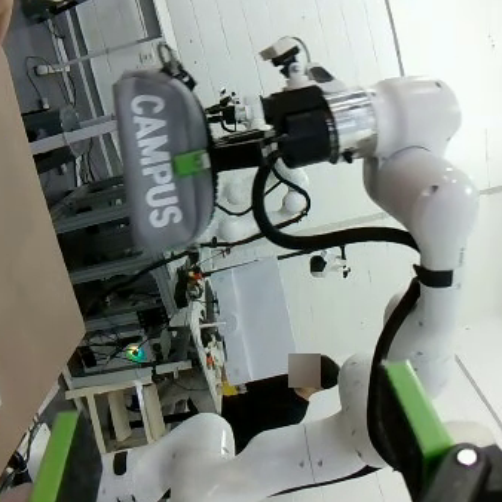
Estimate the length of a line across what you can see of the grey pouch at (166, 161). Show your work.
Physical span ≈ 19.8 cm
Endpoints: (155, 71), (178, 247)
Span in the image = √((178 - 155)² + (247 - 71)²) = 177 px
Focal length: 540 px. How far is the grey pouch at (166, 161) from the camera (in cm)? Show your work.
Depth = focal length × physical span / span in the image = 540 × 19.8 / 177 = 60.4 cm
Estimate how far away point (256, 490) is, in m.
0.836
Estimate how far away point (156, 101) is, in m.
0.567
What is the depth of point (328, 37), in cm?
357.0
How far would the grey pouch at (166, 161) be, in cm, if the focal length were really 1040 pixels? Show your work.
Depth = focal length × physical span / span in the image = 1040 × 19.8 / 177 = 116.3 cm
